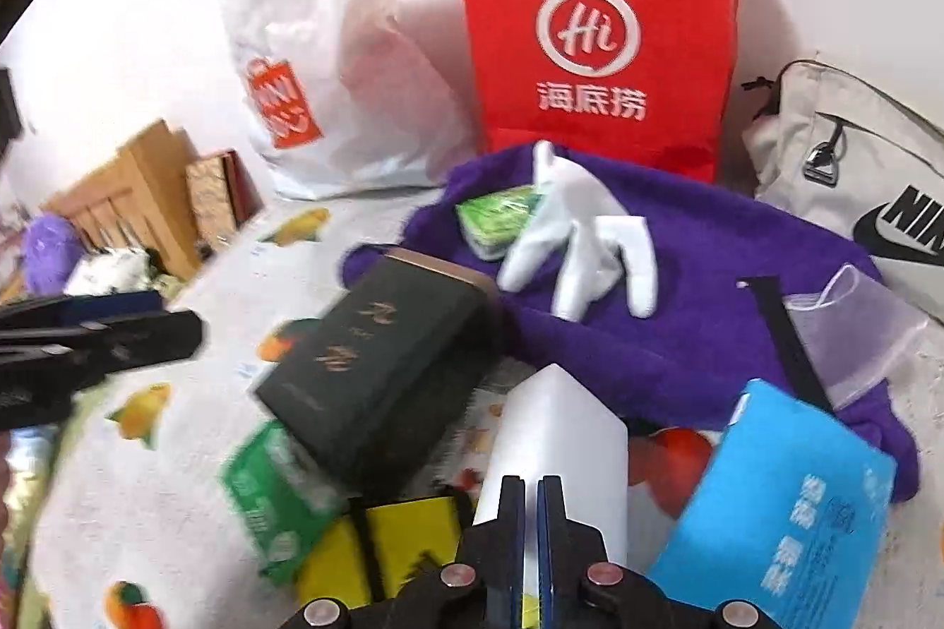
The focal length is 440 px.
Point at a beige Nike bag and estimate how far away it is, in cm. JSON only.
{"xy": [821, 163], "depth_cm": 26.9}
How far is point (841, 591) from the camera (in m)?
0.12
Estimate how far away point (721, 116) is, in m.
0.29
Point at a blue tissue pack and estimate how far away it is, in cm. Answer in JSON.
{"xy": [781, 526], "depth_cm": 13.4}
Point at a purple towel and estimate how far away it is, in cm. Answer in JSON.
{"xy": [680, 367], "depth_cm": 20.8}
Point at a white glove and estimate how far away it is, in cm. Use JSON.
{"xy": [577, 211], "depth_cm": 26.7}
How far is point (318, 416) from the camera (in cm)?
17.4
